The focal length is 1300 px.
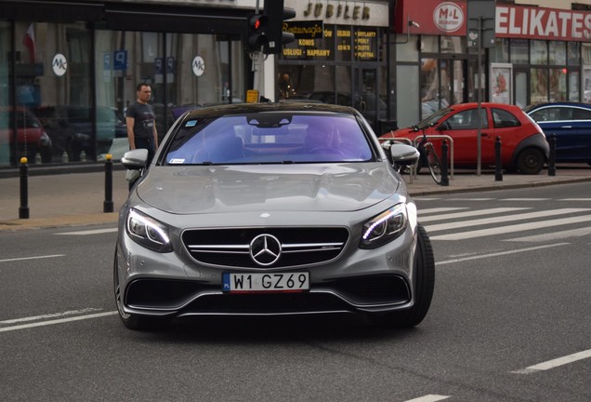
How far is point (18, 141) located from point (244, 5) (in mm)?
7749

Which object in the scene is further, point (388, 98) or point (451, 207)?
point (388, 98)

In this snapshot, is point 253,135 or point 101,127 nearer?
point 253,135

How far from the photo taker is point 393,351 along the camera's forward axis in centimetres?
759

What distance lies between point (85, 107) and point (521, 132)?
912 centimetres

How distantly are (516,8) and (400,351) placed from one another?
36.8m

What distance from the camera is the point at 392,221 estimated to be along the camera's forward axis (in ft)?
25.7

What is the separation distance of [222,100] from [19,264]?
63.6ft

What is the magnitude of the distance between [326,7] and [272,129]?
2653 centimetres

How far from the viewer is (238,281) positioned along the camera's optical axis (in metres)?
7.55

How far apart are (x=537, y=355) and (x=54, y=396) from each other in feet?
8.95

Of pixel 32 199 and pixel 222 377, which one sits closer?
pixel 222 377

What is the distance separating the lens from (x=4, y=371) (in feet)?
23.2

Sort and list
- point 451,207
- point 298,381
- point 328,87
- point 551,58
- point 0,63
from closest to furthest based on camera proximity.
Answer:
point 298,381
point 451,207
point 0,63
point 328,87
point 551,58

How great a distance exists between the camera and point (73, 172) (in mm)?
27125

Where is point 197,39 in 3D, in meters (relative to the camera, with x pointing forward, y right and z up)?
(30.75, -2.31, 3.80)

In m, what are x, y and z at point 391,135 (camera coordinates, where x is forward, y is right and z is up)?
(26.25, 1.94, 1.32)

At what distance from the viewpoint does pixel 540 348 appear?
757 centimetres

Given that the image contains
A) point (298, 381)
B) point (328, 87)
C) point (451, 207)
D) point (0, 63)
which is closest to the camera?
point (298, 381)

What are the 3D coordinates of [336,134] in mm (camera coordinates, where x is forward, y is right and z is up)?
(9414, 299, 480)

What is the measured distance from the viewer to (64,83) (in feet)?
89.0

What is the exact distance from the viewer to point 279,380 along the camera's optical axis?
6754 millimetres

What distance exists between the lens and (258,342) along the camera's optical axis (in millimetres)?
7883
